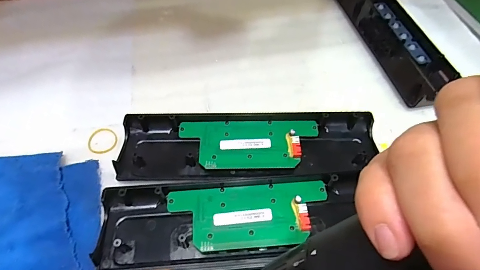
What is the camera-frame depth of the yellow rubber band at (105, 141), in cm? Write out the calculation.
Edges: (87, 140), (118, 140)
Actual size across the line of sight ≈ 3.1 cm
Size in pixels = 118 − 87 = 31 px
Focal length ≈ 320 px
Depth = focal length × actual size / size in pixels = 320 × 3.1 / 31 = 32.0 cm
